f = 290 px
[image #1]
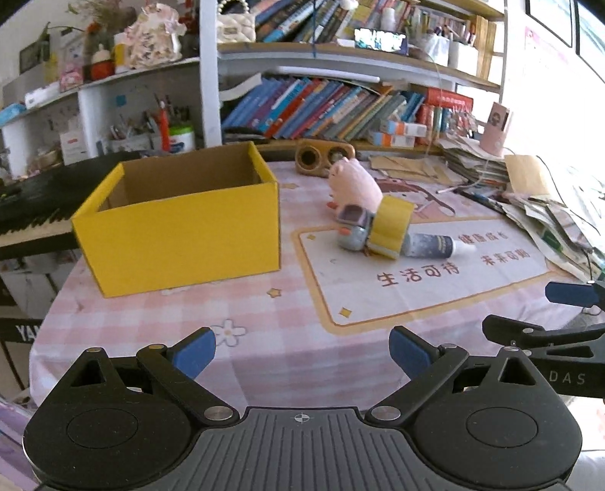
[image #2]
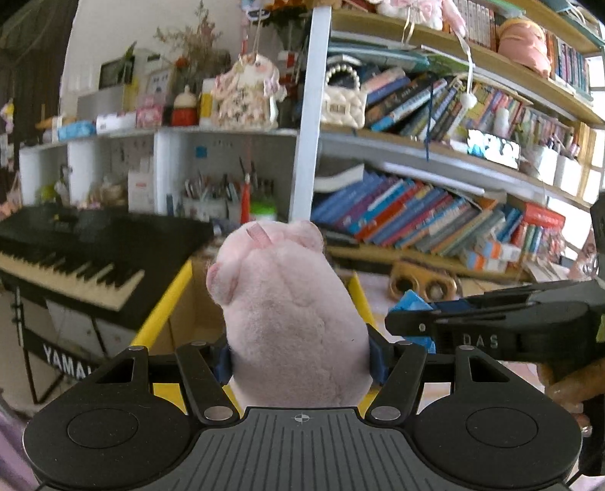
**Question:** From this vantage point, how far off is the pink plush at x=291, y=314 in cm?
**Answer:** 10.4cm.

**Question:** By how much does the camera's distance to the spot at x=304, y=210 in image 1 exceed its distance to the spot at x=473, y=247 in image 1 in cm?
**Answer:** 10.3cm.

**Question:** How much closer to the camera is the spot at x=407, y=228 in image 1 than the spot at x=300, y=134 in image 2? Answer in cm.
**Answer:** 23.5cm.

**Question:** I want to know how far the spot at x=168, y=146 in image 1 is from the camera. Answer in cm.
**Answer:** 67.3cm.

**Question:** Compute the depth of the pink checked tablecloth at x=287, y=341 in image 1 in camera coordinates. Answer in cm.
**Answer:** 26.5cm.

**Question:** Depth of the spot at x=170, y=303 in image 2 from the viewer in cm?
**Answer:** 29.6cm.

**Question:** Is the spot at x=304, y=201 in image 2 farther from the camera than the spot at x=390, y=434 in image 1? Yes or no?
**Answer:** Yes.

